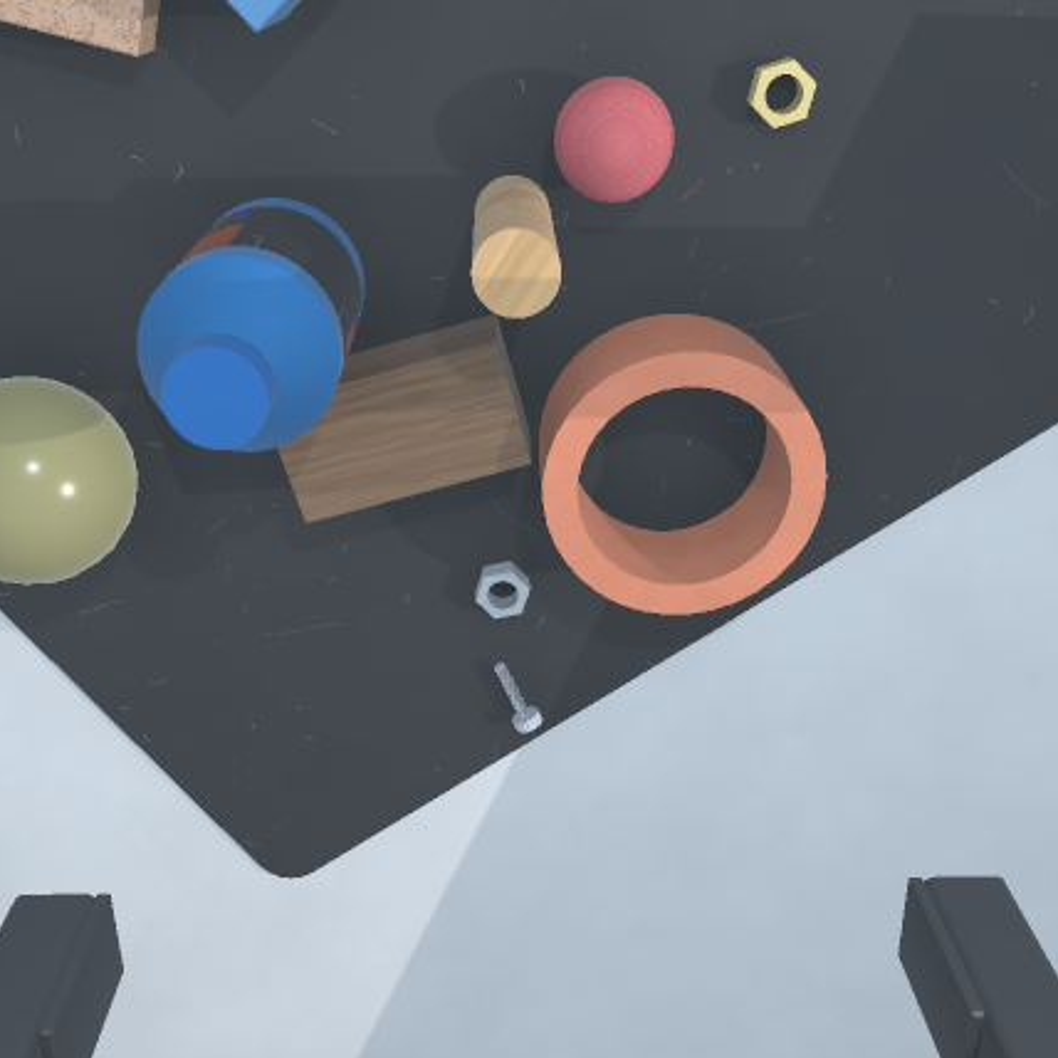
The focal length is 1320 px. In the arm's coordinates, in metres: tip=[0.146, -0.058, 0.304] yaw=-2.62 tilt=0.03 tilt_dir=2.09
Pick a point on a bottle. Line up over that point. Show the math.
Bottle: pixel (253, 327)
Where the gripper would land: (498, 253)
Offset right in the picture ≈ -0.070 m
Offset up in the picture ≈ -0.015 m
Picture right, in the arm's axes = (cos(yaw), sin(yaw)) = (cos(-2.62), sin(-2.62)) = (-0.867, -0.498)
Picture up, in the arm's axes = (-sin(yaw), cos(yaw)) = (0.498, -0.867)
Move = offset right * picture right + offset up * picture up = -0.070 * (-0.867, -0.498) + (-0.015) * (0.498, -0.867) = (0.053, 0.048) m
Target = tip + move = (0.146, -0.058) + (0.053, 0.048) = (0.199, -0.010) m
Distance to move = sqrt(0.053^2 + 0.048^2) = 0.072 m
Lined up before moving (within 0.02 m)? 0.072 >= 0.02, so no
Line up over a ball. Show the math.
Ball: pixel (614, 139)
Where the gripper would land: (498, 253)
Offset right in the picture ≈ 0.037 m
Offset up in the picture ≈ 0.025 m
Picture right, in the arm's axes = (cos(yaw), sin(yaw)) = (cos(-2.62), sin(-2.62)) = (-0.867, -0.498)
Picture up, in the arm's axes = (-sin(yaw), cos(yaw)) = (0.498, -0.867)
Move = offset right * picture right + offset up * picture up = 0.037 * (-0.867, -0.498) + 0.025 * (0.498, -0.867) = (-0.020, -0.040) m
Target = tip + move = (0.146, -0.058) + (-0.020, -0.040) = (0.126, -0.098) m
Distance to move = sqrt((-0.020)^2 + (-0.040)^2) = 0.045 m
Lined up before moving (within 0.02 m)? 0.045 >= 0.02, so no
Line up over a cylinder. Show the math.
Cylinder: pixel (515, 248)
Where the gripper would land: (498, 253)
Offset right in the picture ≈ 0.005 m
Offset up in the picture ≈ 0.001 m
Picture right, in the arm's axes = (cos(yaw), sin(yaw)) = (cos(-2.62), sin(-2.62)) = (-0.867, -0.498)
Picture up, in the arm's axes = (-sin(yaw), cos(yaw)) = (0.498, -0.867)
Move = offset right * picture right + offset up * picture up = 0.005 * (-0.867, -0.498) + 0.001 * (0.498, -0.867) = (-0.004, -0.003) m
Target = tip + move = (0.146, -0.058) + (-0.004, -0.003) = (0.142, -0.061) m
Distance to move = sqrt((-0.004)^2 + (-0.003)^2) = 0.005 m
Lined up before moving (within 0.02 m)? 0.005 < 0.02, so yes
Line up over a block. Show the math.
Block: pixel (411, 421)
Where the gripper would land: (498, 253)
Offset right in the picture ≈ -0.031 m
Offset up in the picture ≈ -0.071 m
Picture right, in the arm's axes = (cos(yaw), sin(yaw)) = (cos(-2.62), sin(-2.62)) = (-0.867, -0.498)
Picture up, in the arm's axes = (-sin(yaw), cos(yaw)) = (0.498, -0.867)
Move = offset right * picture right + offset up * picture up = -0.031 * (-0.867, -0.498) + (-0.071) * (0.498, -0.867) = (-0.008, 0.077) m
Target = tip + move = (0.146, -0.058) + (-0.008, 0.077) = (0.138, 0.019) m
Distance to move = sqrt((-0.008)^2 + 0.077^2) = 0.077 m
Lined up before moving (within 0.02 m)? 0.077 >= 0.02, so no
